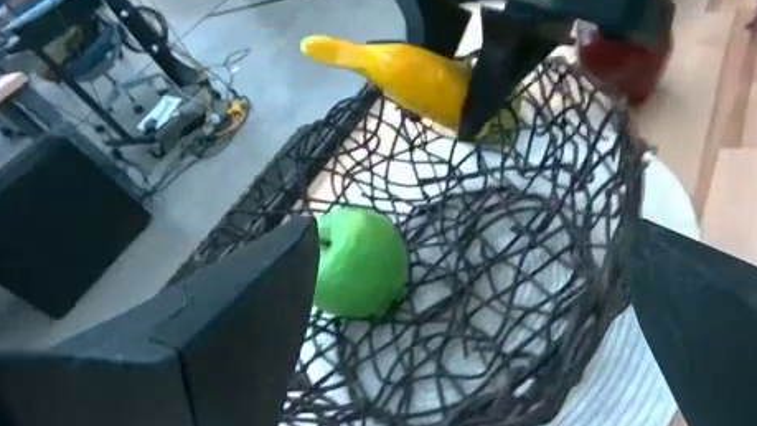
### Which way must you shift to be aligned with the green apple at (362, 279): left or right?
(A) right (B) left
B

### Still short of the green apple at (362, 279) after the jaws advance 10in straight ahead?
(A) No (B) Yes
A

